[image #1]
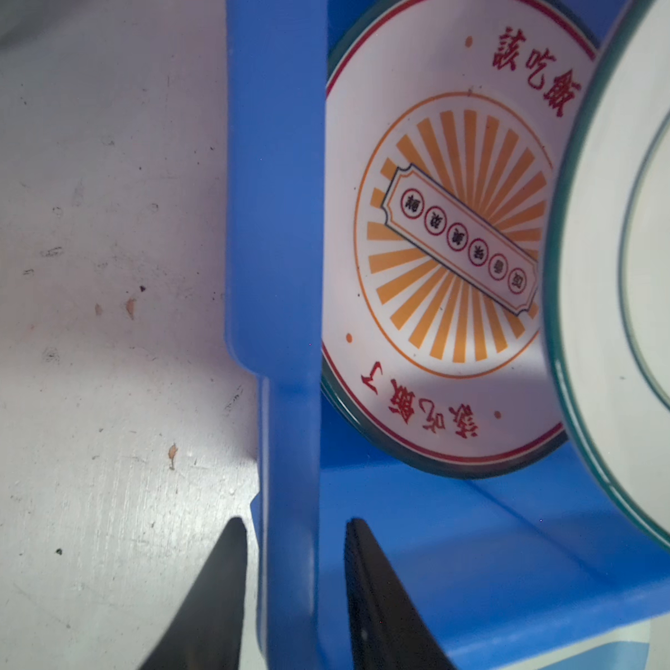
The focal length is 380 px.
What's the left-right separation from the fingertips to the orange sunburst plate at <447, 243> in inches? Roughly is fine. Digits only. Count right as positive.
+3

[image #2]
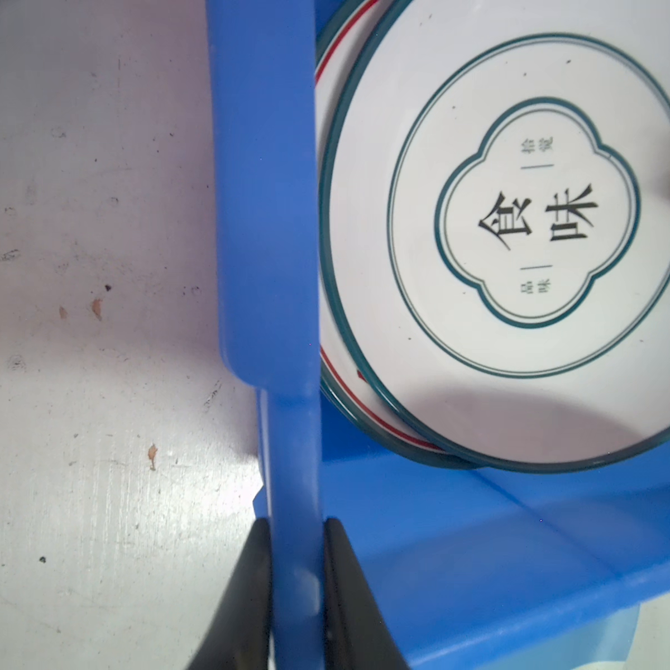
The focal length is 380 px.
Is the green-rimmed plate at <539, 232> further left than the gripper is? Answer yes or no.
No

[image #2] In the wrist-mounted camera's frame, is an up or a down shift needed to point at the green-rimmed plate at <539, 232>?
up

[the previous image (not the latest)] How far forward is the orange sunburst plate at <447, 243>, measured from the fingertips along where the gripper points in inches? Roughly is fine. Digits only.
4

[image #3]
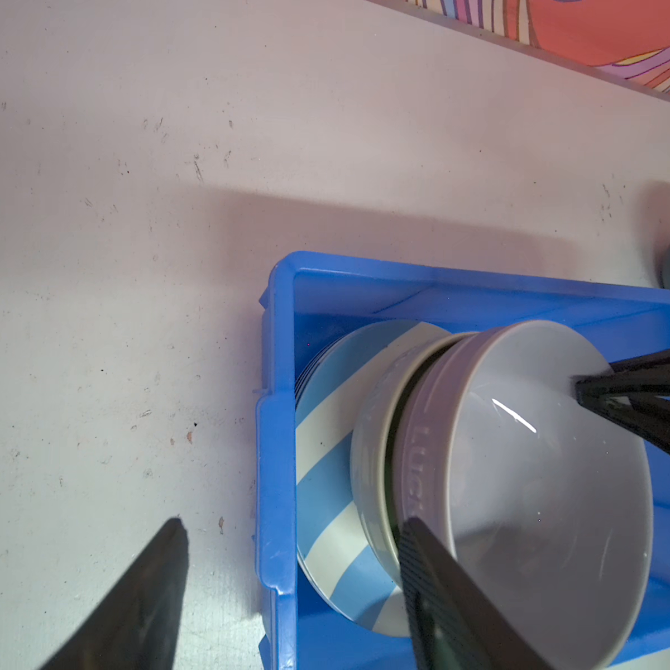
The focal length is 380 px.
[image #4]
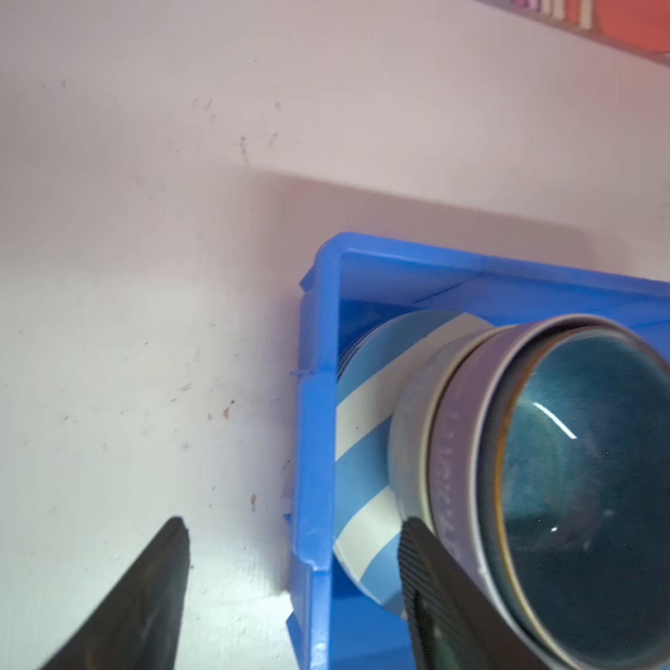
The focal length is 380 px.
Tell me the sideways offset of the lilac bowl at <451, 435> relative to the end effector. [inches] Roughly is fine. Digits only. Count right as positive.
+3

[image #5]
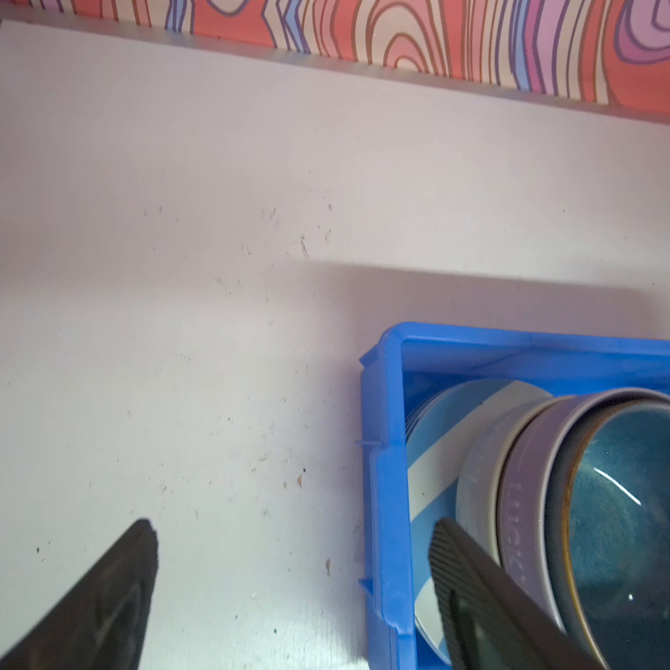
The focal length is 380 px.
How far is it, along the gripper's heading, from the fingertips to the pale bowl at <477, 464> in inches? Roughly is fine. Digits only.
4

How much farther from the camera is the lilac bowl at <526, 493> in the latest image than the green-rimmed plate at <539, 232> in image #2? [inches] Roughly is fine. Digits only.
1

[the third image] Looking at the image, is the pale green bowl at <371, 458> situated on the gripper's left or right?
right

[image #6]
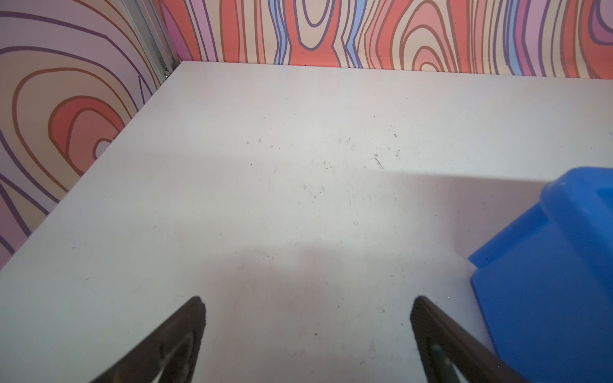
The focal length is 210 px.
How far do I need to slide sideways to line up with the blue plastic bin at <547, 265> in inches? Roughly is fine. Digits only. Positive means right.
+4

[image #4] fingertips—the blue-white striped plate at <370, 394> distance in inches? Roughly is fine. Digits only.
7

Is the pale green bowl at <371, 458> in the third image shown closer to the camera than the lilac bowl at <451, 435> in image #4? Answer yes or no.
No

